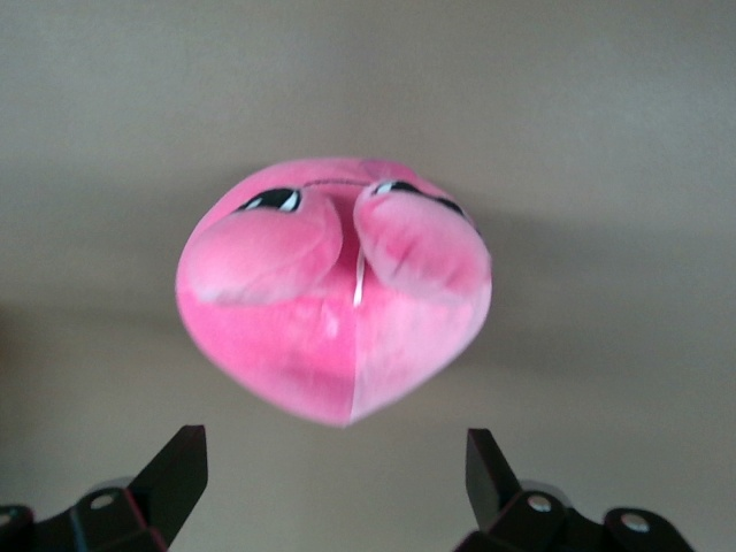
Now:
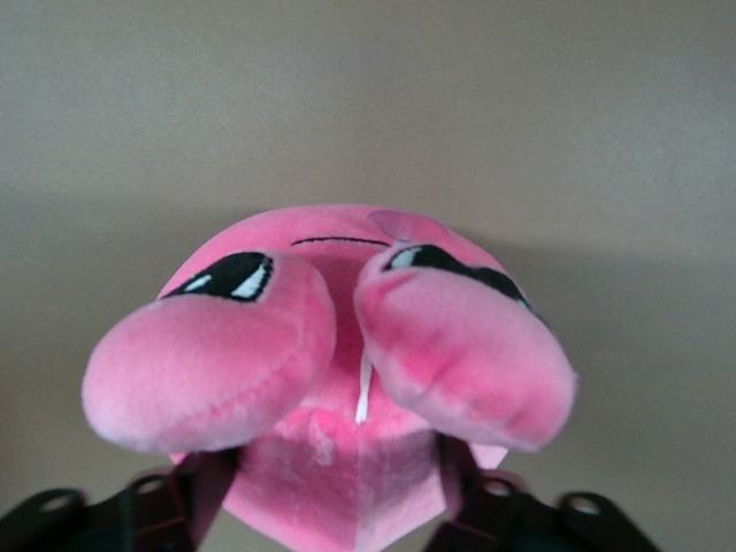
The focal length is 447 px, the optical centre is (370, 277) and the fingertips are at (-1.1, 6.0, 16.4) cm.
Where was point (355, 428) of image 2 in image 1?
[353, 309]
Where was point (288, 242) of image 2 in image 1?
[301, 184]
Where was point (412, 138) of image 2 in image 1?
[390, 104]
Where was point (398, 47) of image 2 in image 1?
[378, 26]
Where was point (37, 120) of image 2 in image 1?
[71, 88]
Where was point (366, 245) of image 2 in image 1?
[357, 187]
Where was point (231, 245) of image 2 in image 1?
[257, 187]
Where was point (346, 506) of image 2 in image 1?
[348, 365]
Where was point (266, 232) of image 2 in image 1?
[283, 178]
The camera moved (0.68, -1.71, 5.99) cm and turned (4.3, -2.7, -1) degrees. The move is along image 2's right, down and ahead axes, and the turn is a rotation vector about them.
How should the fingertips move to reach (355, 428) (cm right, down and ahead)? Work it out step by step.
Same point in image 1: (353, 309)
Lens distortion: small
Corrected for the turn = (353, 309) rotated by (-4.3, 2.7, 1) degrees = (373, 343)
Disparity in y = 343 − 428 = -85 px
Pixels from centre = 343 − 277 = 66 px
Depth = (focal length × move down − pixels from centre × move ahead) / disparity = (447 × (-1.71) − 66 × 5.99) / (-85) = (-764.37 − 395.34) / (-85) = -1159.71 / (-85) = 13.6 cm
Right of the camera = (x − centre x) × depth / focal length = (355 − 370) × 13.6 / 447 = -0.5 cm
Down from the camera = (y − centre y) × depth / focal length = (428 − 277) × 13.6 / 447 = 4.6 cm
Offset = (right, down, depth) − fingertips = (-0.5, 4.6, 13.6) − (-1.1, 6.0, 16.4) = (0.6, -1.4, -2.8) cm
If I closed now, would that point be between the fingertips? maybe
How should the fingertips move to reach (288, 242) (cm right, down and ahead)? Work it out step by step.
Same point in image 1: (301, 184)
Lens distortion: small
Corrected for the turn = (301, 184) rotated by (-4.3, 2.7, 1) degrees = (324, 218)
Disparity in x = 324 − 288 = 36 px
Pixels from centre = 324 − 370 = -46 px
Depth = (focal length × move right − pixels from centre × move ahead) / disparity = (447 × 0.68 − (-46) × 5.99) / 36 = (303.96 − (-275.54)) / 36 = 579.5 / 36 = 16.1 cm
Right of the camera = (x − centre x) × depth / focal length = (288 − 370) × 16.1 / 447 = -3.0 cm
Down from the camera = (y − centre y) × depth / focal length = (242 − 277) × 16.1 / 447 = -1.3 cm
Offset = (right, down, depth) − fingertips = (-3.0, -1.3, 16.1) − (-1.1, 6.0, 16.4) = (-1.9, -7.3, -0.3) cm
If I closed now, would that point be between the fingertips? no
